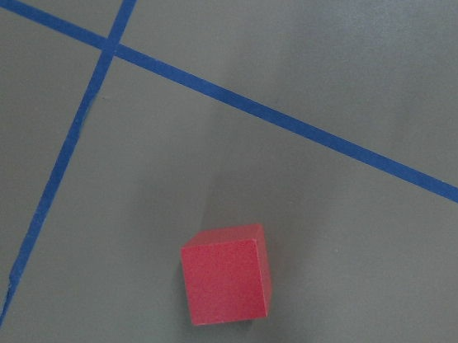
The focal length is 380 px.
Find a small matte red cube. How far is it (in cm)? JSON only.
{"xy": [224, 260], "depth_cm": 23.9}
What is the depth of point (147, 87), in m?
0.292
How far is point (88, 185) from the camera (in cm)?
29.7
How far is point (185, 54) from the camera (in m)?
0.290
